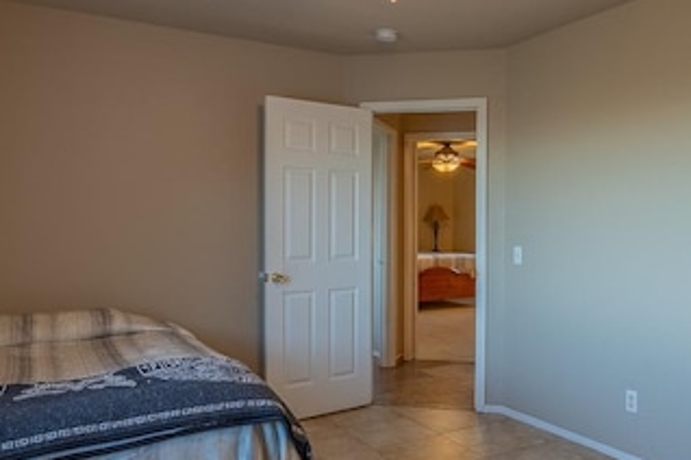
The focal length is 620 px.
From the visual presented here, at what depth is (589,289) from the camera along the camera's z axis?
10.9 ft

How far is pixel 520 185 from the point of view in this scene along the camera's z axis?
3870mm

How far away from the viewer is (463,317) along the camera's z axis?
818 cm

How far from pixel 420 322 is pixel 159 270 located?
4.56 m

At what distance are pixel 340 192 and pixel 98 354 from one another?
1894mm

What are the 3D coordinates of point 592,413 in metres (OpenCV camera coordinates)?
(1.39, 1.03, 3.31)

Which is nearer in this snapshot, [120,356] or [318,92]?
[120,356]

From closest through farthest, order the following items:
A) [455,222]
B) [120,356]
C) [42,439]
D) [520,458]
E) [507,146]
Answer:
[42,439], [120,356], [520,458], [507,146], [455,222]

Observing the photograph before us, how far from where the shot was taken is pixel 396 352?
18.4ft

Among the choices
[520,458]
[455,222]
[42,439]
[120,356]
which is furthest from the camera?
[455,222]

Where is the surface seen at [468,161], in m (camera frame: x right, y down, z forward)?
(2.17, -1.18, 10.59)

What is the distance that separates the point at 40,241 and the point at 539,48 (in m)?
3.04

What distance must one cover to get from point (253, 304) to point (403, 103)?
66.2 inches

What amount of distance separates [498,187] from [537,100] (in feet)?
2.02

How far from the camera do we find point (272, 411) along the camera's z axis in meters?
2.11

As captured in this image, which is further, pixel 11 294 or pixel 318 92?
pixel 318 92

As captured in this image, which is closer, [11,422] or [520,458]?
[11,422]

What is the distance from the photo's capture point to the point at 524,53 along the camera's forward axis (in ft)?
12.6

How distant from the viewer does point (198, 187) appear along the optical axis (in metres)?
3.96

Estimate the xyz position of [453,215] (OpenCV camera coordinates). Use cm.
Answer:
(208, -26, 1154)

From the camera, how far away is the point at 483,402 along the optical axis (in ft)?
13.3

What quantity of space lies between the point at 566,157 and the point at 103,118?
2627 millimetres

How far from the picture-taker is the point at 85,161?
368cm
